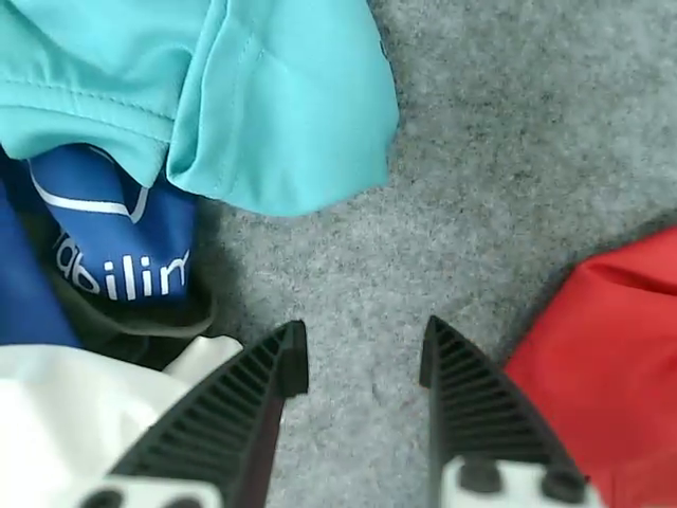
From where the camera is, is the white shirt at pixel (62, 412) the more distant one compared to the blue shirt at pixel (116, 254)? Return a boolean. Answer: False
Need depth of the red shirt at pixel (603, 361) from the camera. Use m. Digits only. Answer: 0.212
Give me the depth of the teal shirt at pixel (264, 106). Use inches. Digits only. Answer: 6.9
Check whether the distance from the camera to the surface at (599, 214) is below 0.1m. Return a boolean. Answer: False
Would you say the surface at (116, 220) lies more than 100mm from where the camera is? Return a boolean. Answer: True
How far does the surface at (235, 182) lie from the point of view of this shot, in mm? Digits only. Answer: 170
